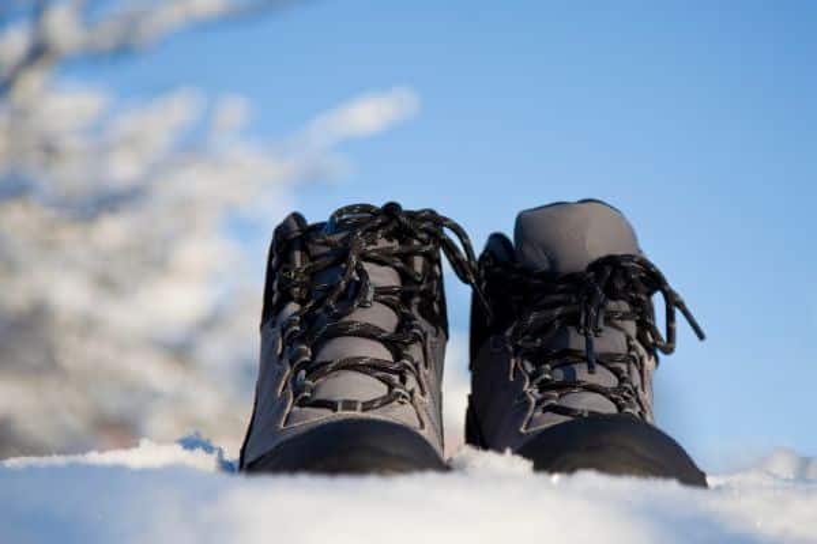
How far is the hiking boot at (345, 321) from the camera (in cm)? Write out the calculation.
Edges: (358, 204), (358, 474)
Physical size ≈ 15.6 cm
Apparent size = 474 - 204 = 270 px
Focal length ≈ 2100 px
Depth = focal length * physical size / apparent size = 2100 * 15.6 / 270 = 121.3 cm
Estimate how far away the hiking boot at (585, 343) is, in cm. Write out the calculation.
Edges: (589, 199), (589, 470)
Physical size ≈ 16.1 cm
Apparent size = 470 - 199 = 271 px
Depth = focal length * physical size / apparent size = 2100 * 16.1 / 271 = 124.8 cm
